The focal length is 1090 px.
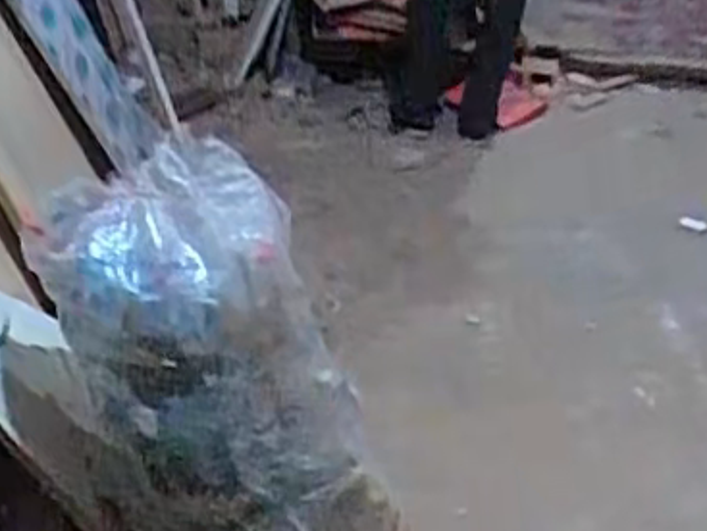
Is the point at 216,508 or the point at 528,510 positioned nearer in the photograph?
the point at 216,508

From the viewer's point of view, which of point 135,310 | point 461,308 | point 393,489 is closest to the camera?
point 135,310

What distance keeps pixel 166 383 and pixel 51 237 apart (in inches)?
10.98

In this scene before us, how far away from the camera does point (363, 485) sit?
1.587 m

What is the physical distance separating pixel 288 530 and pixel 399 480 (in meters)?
0.204

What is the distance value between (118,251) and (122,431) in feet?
0.834

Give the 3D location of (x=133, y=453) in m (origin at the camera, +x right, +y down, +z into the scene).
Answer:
(-0.303, 0.259, 1.507)

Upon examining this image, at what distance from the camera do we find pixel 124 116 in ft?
8.904

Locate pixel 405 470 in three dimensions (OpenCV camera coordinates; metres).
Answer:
(0.079, 0.312, 1.650)

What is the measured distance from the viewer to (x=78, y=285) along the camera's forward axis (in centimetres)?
150.2

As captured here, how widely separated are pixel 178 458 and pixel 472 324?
1177mm

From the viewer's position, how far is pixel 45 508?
5.011 feet

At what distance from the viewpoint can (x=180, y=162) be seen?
5.212 feet

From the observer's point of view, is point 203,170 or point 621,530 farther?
point 621,530

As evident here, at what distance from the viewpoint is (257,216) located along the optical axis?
1.533 m

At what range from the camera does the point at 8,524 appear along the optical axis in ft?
5.005

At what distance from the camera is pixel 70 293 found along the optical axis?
4.979 ft

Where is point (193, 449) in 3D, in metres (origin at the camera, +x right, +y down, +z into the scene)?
(-0.217, 0.250, 1.482)

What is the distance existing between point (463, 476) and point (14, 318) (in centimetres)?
73.6

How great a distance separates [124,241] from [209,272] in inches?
4.86

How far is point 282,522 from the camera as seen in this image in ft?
4.958

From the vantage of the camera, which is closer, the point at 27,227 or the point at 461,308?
the point at 27,227

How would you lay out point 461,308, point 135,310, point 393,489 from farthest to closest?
point 461,308, point 393,489, point 135,310
